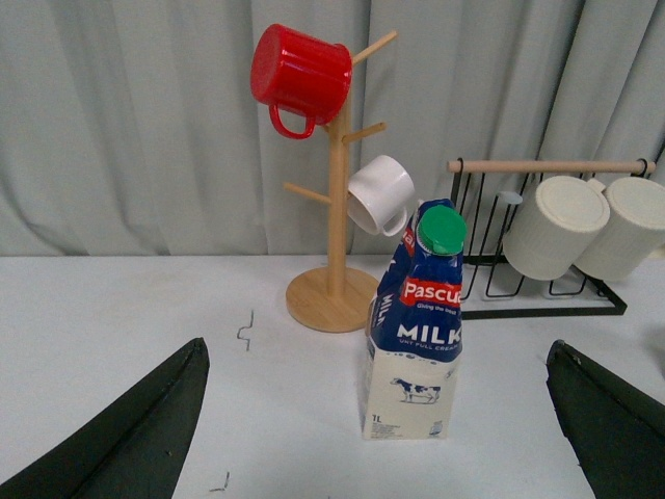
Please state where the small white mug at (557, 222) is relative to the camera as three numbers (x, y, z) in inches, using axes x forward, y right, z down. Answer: (16.0, 8.7, -1.3)
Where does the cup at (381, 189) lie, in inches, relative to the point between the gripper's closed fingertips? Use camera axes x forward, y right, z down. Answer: (13.8, 1.8, -3.7)
